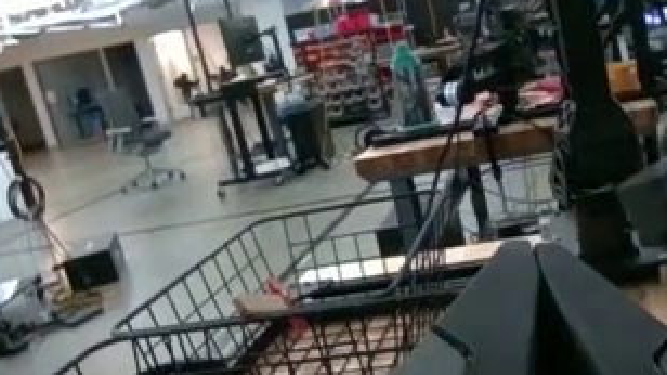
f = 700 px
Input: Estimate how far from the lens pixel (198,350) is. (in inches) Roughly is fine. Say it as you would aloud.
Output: Twenty-nine inches.
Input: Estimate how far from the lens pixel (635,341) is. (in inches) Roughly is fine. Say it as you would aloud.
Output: Three inches.
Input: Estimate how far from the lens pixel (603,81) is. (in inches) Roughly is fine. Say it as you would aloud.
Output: Twenty-five inches.
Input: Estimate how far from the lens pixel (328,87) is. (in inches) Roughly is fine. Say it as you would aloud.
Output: One hundred ninety-nine inches.
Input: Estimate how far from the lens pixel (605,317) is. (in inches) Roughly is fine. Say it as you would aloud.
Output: Three inches.
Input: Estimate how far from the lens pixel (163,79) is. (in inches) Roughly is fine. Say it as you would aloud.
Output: Two hundred eleven inches.
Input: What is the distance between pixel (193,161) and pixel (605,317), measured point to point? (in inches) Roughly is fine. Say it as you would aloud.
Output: Two hundred thirteen inches.
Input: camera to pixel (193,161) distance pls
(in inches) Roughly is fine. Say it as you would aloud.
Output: Two hundred twelve inches.
